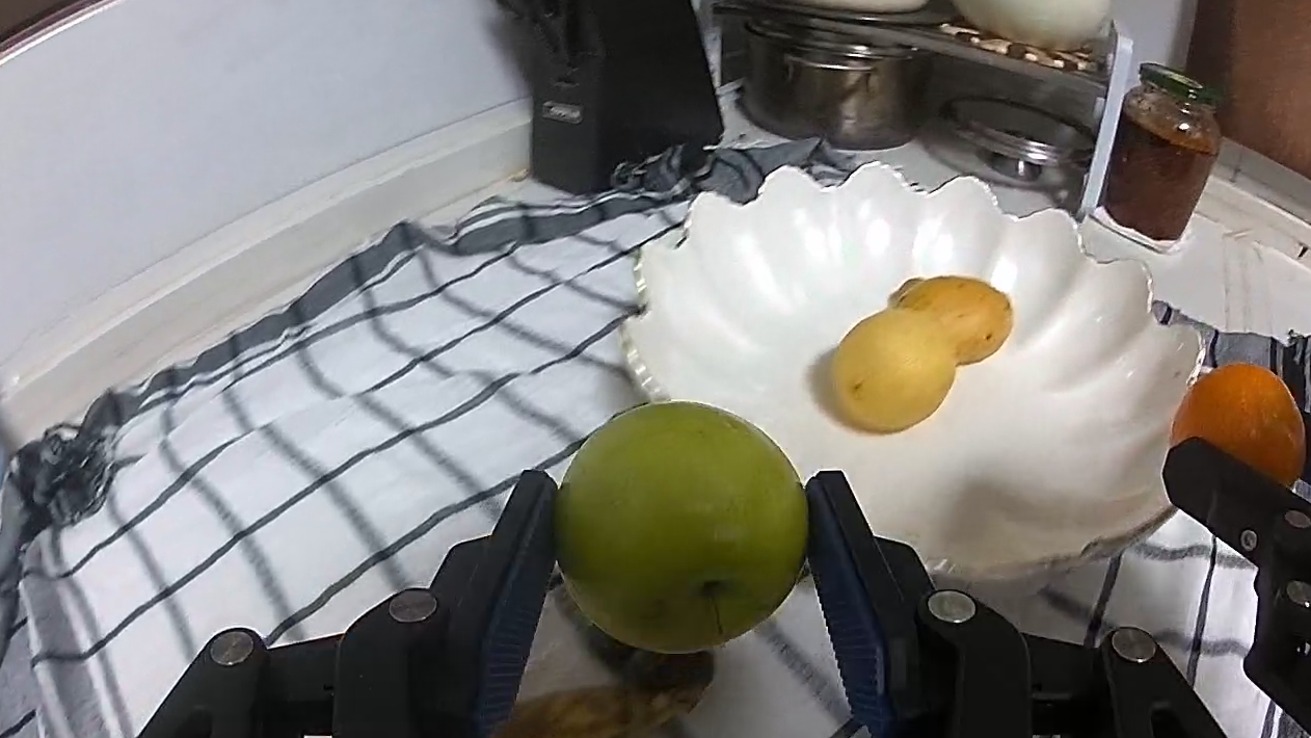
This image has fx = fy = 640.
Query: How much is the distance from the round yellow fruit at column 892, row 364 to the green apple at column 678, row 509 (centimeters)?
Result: 19.1 cm
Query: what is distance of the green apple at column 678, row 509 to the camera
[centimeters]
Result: 9.8 cm
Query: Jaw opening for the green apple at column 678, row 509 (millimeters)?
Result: 43 mm
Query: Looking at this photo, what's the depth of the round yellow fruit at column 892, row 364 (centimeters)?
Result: 26.6 cm
